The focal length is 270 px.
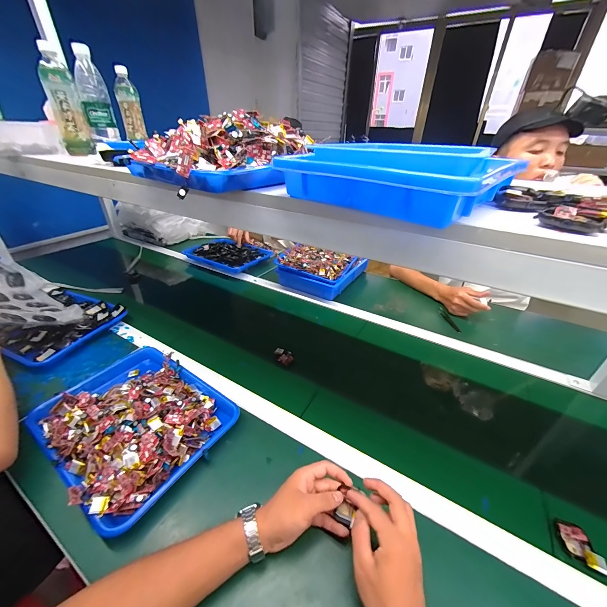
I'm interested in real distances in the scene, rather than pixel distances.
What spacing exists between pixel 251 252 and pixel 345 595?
1.03 meters

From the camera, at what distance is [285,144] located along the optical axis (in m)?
0.40

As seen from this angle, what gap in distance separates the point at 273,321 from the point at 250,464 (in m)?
1.01

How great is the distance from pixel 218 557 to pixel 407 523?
0.752ft

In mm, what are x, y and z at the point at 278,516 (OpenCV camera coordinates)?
(-31, 268, 346)

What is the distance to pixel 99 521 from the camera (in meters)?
0.38

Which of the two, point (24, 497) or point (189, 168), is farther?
point (24, 497)

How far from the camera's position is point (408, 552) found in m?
0.30

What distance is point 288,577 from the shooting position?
0.35 meters

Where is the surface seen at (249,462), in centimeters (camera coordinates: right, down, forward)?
(-9.1, 27.0, 46.8)

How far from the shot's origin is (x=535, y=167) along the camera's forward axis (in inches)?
29.00

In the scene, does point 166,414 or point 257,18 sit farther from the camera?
point 257,18

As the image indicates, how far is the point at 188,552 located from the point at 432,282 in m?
0.90

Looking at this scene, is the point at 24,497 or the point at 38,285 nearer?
the point at 24,497

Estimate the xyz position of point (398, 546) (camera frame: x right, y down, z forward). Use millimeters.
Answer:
(105, 268, 304)

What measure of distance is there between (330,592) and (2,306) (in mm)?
935

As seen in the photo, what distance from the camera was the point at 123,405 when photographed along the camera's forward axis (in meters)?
0.49

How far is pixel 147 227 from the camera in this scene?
1211 mm

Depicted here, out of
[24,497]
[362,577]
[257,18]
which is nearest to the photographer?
[362,577]

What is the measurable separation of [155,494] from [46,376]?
437mm

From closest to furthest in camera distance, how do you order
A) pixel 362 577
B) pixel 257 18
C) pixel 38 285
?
pixel 362 577 → pixel 38 285 → pixel 257 18

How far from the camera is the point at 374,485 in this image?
37.4 centimetres

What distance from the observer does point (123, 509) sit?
0.40 metres
